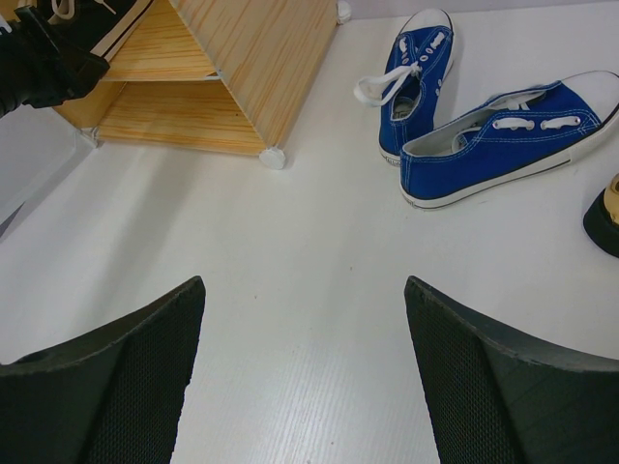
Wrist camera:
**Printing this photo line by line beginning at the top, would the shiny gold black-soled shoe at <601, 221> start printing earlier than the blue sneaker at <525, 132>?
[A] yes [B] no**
[B] no

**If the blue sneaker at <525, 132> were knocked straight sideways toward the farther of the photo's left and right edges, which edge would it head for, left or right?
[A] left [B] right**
[A] left

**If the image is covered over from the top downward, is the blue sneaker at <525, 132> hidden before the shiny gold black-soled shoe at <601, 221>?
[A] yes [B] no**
[A] yes

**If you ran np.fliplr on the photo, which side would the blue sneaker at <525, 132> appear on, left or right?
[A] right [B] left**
[B] left

